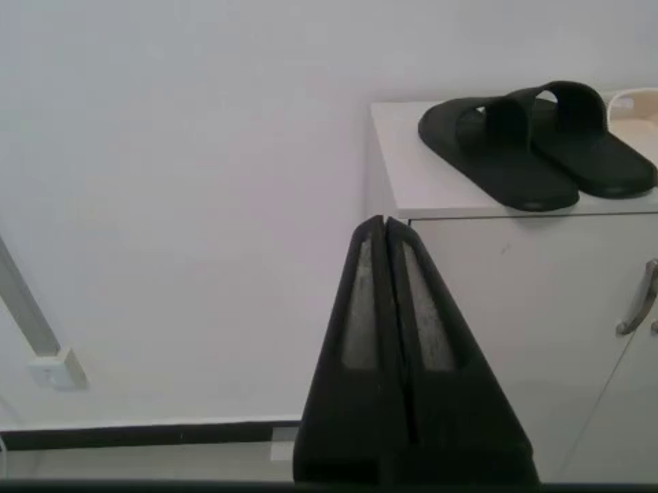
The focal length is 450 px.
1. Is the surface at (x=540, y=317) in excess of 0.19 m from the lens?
yes
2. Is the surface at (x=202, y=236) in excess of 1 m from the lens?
no
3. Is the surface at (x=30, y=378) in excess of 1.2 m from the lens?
no
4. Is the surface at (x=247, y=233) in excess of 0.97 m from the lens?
no
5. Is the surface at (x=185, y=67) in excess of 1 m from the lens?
no
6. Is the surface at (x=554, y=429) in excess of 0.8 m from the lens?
no
